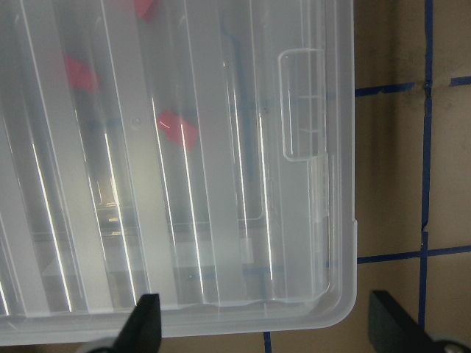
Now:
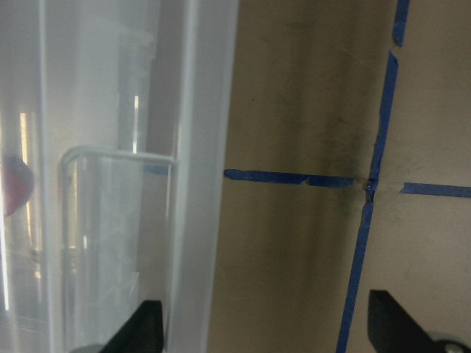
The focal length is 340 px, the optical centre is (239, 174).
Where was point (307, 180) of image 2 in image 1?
[382, 90]
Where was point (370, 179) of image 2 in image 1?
[426, 81]
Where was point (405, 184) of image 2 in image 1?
[452, 79]
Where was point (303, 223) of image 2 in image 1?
[384, 122]
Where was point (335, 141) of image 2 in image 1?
[397, 58]
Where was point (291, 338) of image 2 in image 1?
[388, 209]
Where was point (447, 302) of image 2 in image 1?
out of view
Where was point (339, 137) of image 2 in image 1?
[400, 55]
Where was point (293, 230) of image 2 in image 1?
[377, 128]
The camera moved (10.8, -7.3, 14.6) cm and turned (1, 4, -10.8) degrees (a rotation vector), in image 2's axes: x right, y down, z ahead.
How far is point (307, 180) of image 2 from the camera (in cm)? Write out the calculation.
In image 1: (382, 90)
Lens distortion: small
Without the rotation = (382, 90) rotated by (-1, -4, 10.8) degrees = (367, 124)
Parallax in x = 367 - 307 = 60 px
Pixels from centre = 367 - 239 = 128 px
Depth = (focal length * move right - pixels from centre * move ahead) / parallax = (340 * 10.8 - 128 * 14.6) / 60 = (3672 - 1868.8) / 60 = 1803.2 / 60 = 30.1 cm
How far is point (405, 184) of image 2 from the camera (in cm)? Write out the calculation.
In image 1: (452, 79)
Lens distortion: small
Without the rotation = (452, 79) rotated by (-1, -4, 10.8) degrees = (432, 127)
Parallax in y = 127 - 184 = -57 px
Pixels from centre = 127 - 174 = -47 px
Depth = (focal length * move down - pixels from centre * move ahead) / parallax = (340 * (-7.3) - (-47) * 14.6) / (-57) = (-2482 - (-686.2)) / (-57) = -1795.8 / (-57) = 31.5 cm
